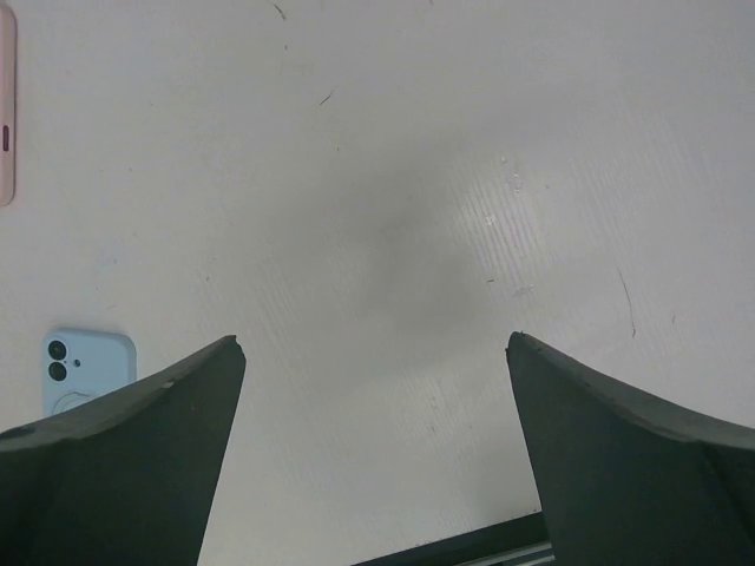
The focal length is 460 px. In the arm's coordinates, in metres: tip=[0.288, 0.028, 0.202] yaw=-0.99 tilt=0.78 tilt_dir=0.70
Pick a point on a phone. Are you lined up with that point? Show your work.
Phone: at (87, 364)
Where the gripper would land if lowered straight down: (408, 285)
Gap right in the image ~ -0.258 m
Gap up in the image ~ -0.066 m
Image right, in the arm's axes = (cos(yaw), sin(yaw)) = (cos(-0.99), sin(-0.99)) = (0.549, -0.836)
Image up, in the arm's axes = (-sin(yaw), cos(yaw)) = (0.836, 0.549)
Move = gap right * image right + gap up * image up = -0.258 * (0.549, -0.836) + (-0.066) * (0.836, 0.549) = (-0.197, 0.179) m
Target = tip + move = (0.288, 0.028) + (-0.197, 0.179) = (0.091, 0.207) m
Distance to move = sqrt((-0.197)**2 + 0.179**2) = 0.266 m
Lined up (within 0.02 m)? 0.266 >= 0.02, so no
